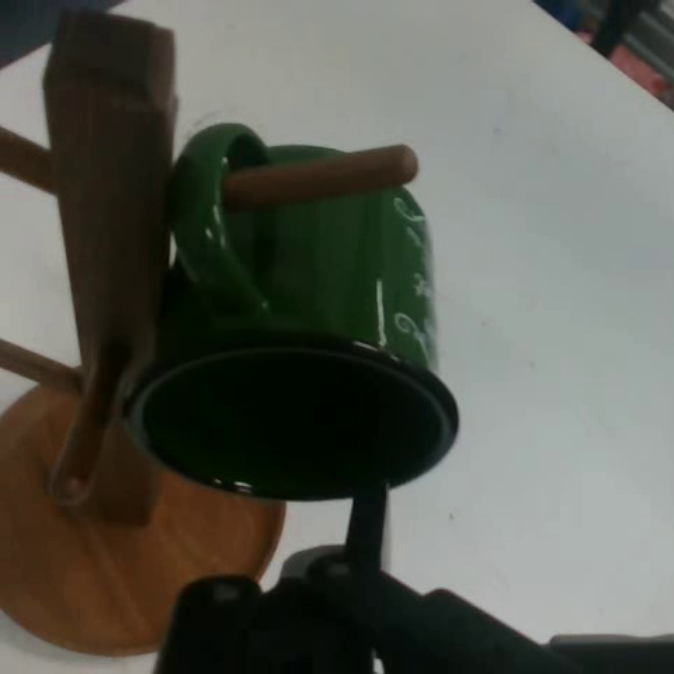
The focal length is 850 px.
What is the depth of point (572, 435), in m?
0.53
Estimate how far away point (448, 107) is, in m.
0.62
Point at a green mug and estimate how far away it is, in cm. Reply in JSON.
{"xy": [289, 386], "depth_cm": 28.5}
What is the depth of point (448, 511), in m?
0.49
